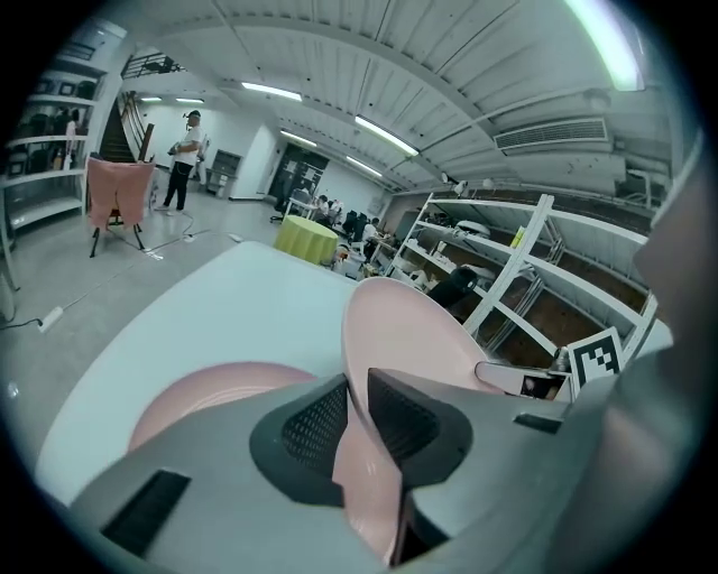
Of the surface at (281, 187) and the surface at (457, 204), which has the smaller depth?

surface at (457, 204)

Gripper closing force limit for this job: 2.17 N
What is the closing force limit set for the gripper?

2.17 N

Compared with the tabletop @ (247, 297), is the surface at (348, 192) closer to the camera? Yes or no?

no

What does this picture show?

A gripper holds a pink plate above a white table in a large workroom with shelves, ceiling lights and several people in the background.

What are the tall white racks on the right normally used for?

They are shelves used for storing things.

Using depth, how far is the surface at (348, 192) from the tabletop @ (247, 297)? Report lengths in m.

6.13

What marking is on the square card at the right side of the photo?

It has a blocky black-and-white pattern, like a tracking marker.

